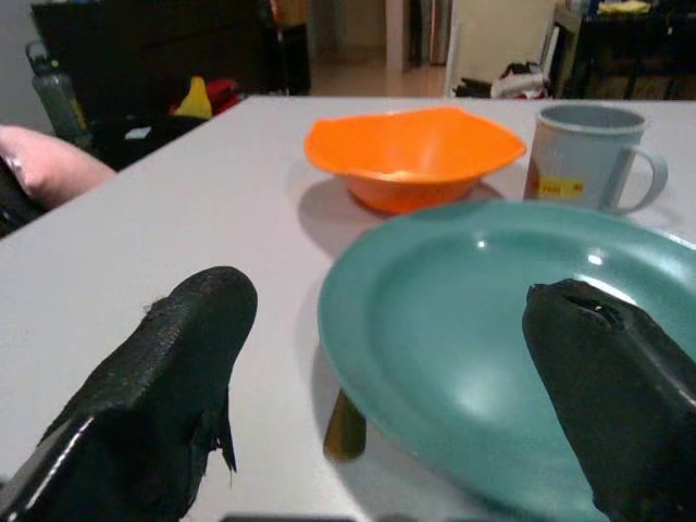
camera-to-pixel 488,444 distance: 182 millimeters.
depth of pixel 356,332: 218 millimeters.
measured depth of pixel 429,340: 237 millimeters.
